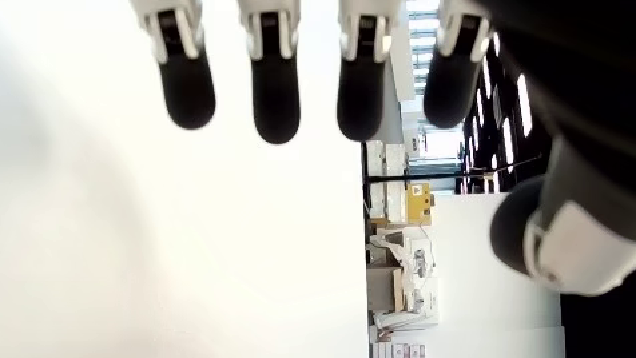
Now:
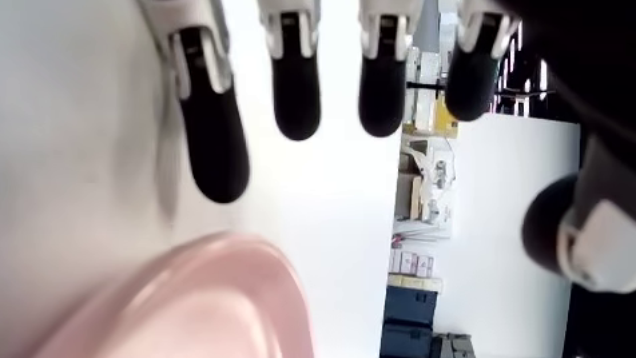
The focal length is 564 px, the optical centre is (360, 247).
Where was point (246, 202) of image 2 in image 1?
[223, 356]
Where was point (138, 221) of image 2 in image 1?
out of view
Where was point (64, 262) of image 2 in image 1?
out of view
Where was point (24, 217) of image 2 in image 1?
out of view
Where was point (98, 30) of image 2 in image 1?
[103, 275]
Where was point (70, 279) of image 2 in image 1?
out of view
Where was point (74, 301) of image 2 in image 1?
out of view
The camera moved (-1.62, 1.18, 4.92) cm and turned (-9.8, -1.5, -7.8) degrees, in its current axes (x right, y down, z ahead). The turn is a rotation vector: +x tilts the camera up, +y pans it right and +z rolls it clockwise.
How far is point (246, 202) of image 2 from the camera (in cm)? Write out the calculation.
Same point in image 1: (223, 356)
Lens distortion: too large to triangulate
Depth ≈ 16.0 cm
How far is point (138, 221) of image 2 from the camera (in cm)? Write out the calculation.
Same point in image 1: out of view, so can't triangulate
Depth ≈ 9.7 cm
